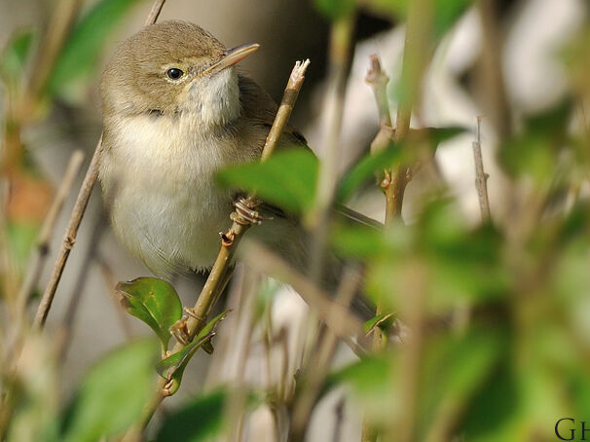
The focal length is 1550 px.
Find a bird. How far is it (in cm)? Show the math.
Position in the image: (183, 146)
Endpoints: (160, 23), (206, 269)
Apparent size = √((206 - 160)² + (269 - 23)²) = 250 px
True size ≈ 5.4 cm
Depth = focal length · true size / apparent size = 1550 · 5.4 / 250 = 33.5 cm
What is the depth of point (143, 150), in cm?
32.9
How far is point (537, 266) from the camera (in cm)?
15.9
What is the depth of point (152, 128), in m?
0.331
